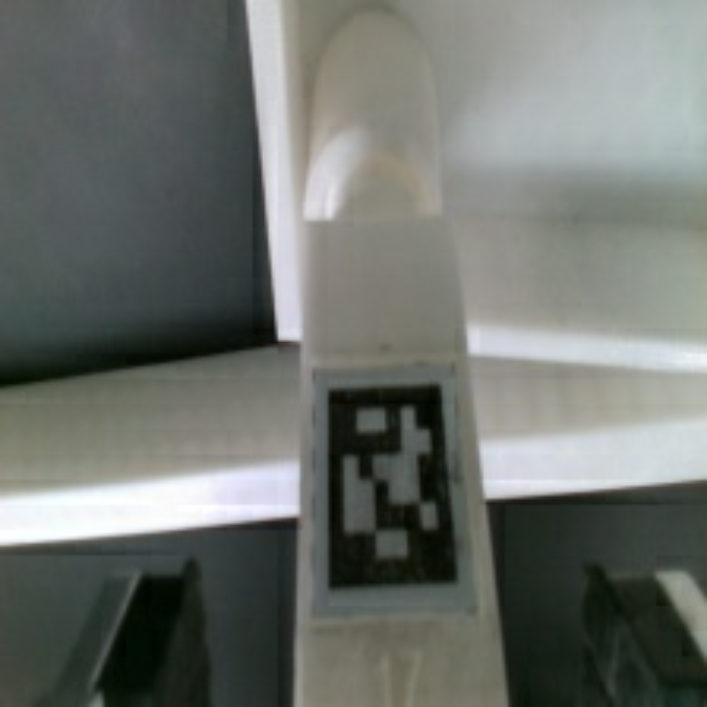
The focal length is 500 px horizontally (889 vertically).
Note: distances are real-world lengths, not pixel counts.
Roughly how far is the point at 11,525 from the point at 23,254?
6.3cm

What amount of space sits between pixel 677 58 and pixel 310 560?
11.6 cm

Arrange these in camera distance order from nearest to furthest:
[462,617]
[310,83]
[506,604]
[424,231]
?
[462,617]
[424,231]
[310,83]
[506,604]

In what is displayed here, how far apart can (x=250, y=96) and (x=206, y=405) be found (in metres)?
0.072

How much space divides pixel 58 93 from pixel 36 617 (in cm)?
25.0

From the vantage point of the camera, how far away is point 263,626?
0.999ft

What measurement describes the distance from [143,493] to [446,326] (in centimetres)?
13.1

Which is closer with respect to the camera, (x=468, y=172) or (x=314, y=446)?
(x=314, y=446)

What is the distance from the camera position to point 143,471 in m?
0.179

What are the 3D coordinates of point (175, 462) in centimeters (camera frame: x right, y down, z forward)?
(-6.5, 2.3, 17.8)

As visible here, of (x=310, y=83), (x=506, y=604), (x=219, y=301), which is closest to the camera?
(x=310, y=83)

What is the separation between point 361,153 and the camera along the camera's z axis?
0.109 metres

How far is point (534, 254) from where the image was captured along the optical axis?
0.142m

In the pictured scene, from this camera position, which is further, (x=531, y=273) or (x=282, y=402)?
(x=282, y=402)

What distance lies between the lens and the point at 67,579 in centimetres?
28.8

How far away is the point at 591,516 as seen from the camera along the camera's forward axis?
9.29 inches

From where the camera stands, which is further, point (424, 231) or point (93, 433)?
point (93, 433)

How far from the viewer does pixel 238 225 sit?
162mm

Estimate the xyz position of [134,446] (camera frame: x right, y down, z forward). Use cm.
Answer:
(-8.2, 2.0, 18.3)

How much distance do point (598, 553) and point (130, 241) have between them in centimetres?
22.8

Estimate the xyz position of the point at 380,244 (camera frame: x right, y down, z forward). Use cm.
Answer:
(0.4, -1.2, 9.9)

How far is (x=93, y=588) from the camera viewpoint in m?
0.292

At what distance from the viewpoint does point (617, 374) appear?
0.160m
